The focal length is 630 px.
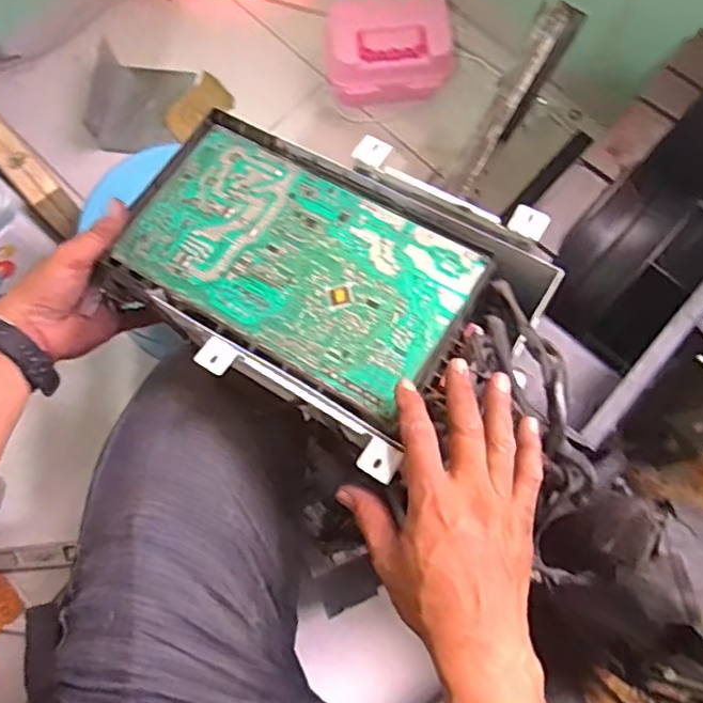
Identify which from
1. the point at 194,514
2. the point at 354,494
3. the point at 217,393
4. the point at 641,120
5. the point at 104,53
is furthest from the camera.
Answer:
the point at 104,53

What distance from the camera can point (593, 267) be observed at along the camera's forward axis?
24.57 inches

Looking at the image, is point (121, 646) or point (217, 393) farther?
point (217, 393)

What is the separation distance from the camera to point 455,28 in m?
1.045

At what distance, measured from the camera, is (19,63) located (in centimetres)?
96.1

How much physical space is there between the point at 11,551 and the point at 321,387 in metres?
0.579

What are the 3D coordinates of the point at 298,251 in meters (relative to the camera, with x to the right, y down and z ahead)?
(-0.043, -0.081, 0.508)

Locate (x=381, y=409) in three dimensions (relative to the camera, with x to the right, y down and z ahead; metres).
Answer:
(0.021, 0.041, 0.452)

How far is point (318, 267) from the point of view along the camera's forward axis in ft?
1.650

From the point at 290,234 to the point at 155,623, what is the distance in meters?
0.318

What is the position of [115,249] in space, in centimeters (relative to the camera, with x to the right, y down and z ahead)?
(-19.6, -8.5, 51.3)

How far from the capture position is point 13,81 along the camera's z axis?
3.158 feet

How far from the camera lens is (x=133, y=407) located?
57.2 cm

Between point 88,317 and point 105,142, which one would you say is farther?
point 105,142

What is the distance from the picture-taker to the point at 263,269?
0.507m

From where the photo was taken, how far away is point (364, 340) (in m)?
0.477

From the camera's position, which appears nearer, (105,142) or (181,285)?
(181,285)

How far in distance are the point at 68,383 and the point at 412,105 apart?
636 mm

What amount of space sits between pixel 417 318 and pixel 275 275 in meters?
0.120

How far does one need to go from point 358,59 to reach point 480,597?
748 millimetres

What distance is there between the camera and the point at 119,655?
0.460 metres

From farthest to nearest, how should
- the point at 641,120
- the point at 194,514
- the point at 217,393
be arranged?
the point at 641,120 → the point at 217,393 → the point at 194,514

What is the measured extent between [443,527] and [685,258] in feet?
1.386
